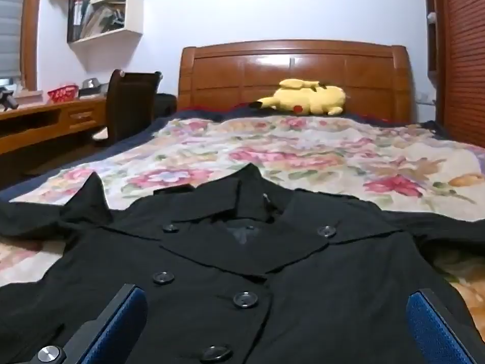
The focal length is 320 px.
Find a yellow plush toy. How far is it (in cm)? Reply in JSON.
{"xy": [298, 97], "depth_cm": 161.7}
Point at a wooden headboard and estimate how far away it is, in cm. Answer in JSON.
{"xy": [224, 76], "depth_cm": 184.1}
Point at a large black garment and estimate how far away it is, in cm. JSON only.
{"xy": [275, 355], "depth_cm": 20.4}
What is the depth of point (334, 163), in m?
0.862
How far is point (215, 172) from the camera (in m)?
0.780
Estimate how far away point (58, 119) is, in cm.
134.9
